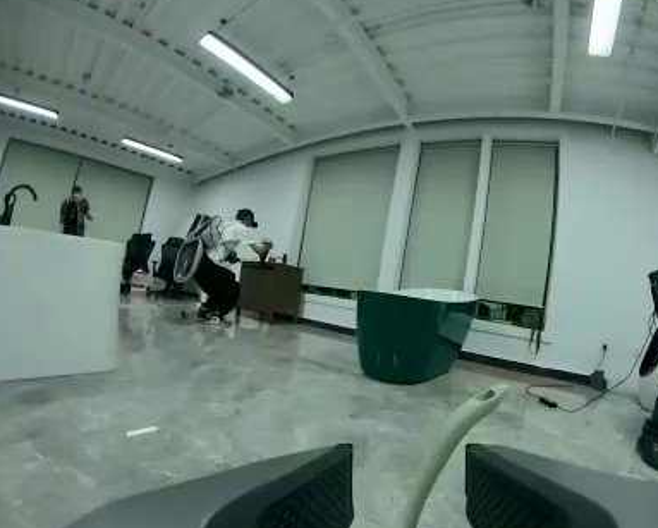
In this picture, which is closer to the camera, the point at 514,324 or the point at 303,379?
the point at 303,379

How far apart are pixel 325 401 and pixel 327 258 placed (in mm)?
2738

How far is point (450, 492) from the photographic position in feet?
1.41

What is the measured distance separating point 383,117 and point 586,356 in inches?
140.58

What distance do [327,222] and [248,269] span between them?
123.4 centimetres

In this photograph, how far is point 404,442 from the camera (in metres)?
0.69

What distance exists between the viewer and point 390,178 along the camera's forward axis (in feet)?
10.84

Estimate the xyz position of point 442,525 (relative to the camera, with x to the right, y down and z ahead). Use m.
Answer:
(0.197, 0.542, 0.328)

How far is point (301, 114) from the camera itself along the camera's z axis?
12.022ft

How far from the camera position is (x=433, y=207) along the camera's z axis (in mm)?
2892

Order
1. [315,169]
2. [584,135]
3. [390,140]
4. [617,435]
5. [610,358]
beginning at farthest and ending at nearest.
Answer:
[315,169] > [390,140] > [584,135] > [610,358] > [617,435]

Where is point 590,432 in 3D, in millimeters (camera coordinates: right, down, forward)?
(1141, 727, 596)

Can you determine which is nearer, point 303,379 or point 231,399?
point 231,399

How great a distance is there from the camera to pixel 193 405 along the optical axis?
87.6cm

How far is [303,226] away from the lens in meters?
4.08

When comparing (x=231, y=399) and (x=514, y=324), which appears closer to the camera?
(x=231, y=399)

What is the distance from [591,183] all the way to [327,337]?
10.535ft

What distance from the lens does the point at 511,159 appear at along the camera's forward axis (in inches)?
95.45

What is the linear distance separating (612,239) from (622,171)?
0.81m

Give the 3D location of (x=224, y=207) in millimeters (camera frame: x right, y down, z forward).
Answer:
(-2078, -1141, 5368)

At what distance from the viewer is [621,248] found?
1.44 meters

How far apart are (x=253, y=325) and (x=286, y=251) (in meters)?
1.38

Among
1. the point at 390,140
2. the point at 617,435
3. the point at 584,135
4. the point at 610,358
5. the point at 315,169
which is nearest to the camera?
the point at 617,435
